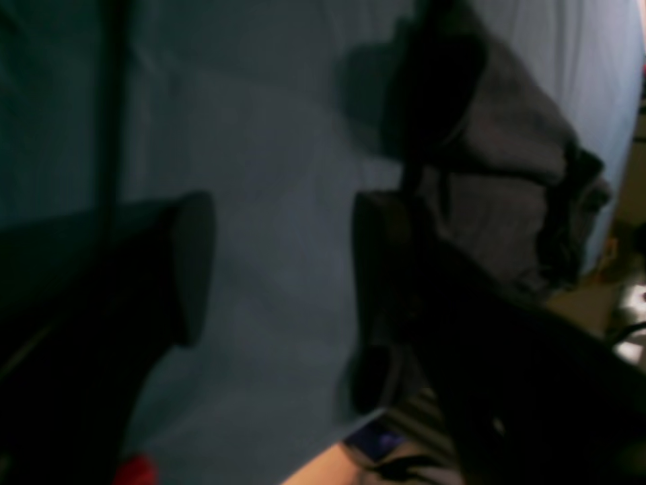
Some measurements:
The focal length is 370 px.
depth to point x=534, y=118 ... 308 millimetres
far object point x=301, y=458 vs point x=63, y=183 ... Point x=301, y=458
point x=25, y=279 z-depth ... 90 millimetres
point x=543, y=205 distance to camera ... 454 millimetres
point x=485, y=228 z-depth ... 324 millimetres
